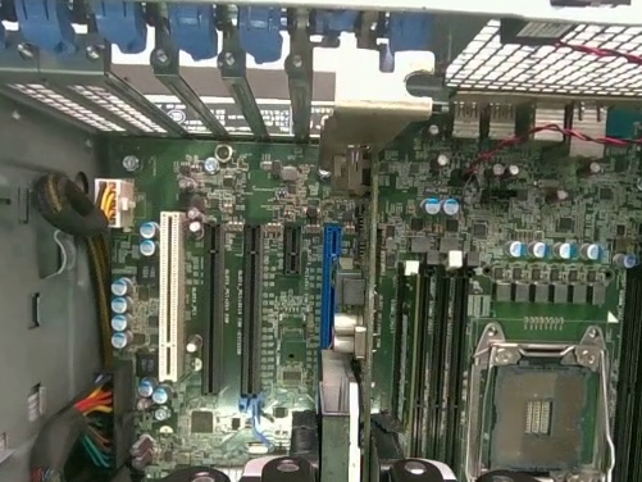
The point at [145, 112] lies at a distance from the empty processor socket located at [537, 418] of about 0.249 m.
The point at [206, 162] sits 0.263 m from the camera.
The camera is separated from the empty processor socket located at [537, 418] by 0.269 m.
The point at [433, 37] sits 0.145 m from the camera.
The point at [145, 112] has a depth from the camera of 0.210 m.
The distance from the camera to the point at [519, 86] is 0.222 m.
